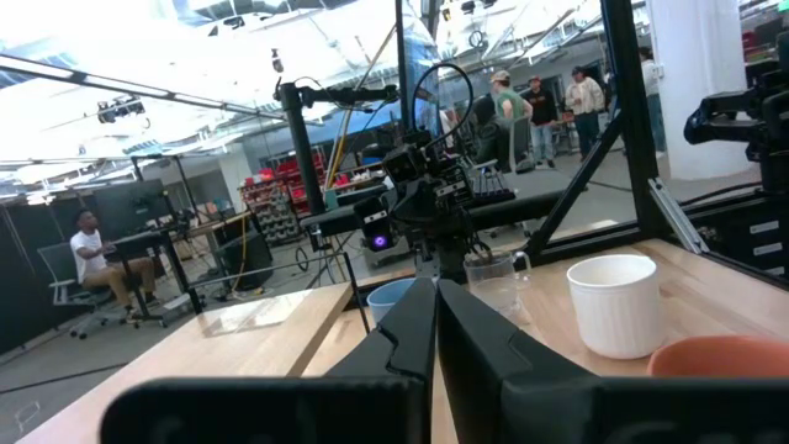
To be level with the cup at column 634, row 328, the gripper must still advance 0.206 m.
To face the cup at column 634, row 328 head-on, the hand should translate 0.201 m right and 0.152 m down.
